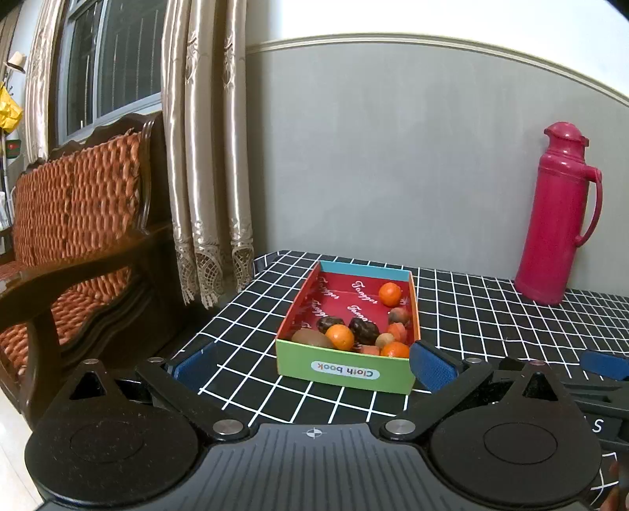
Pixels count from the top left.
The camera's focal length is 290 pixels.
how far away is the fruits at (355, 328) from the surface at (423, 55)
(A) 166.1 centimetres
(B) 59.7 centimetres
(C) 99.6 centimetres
B
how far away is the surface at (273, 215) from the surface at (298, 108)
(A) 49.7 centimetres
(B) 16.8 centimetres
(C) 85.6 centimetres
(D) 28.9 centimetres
D
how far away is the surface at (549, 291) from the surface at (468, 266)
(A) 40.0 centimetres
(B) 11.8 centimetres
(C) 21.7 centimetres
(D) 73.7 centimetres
C
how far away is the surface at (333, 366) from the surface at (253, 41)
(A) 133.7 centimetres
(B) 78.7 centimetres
B
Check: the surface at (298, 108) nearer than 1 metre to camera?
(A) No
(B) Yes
B
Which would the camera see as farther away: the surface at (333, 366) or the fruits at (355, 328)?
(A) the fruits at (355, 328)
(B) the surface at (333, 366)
A
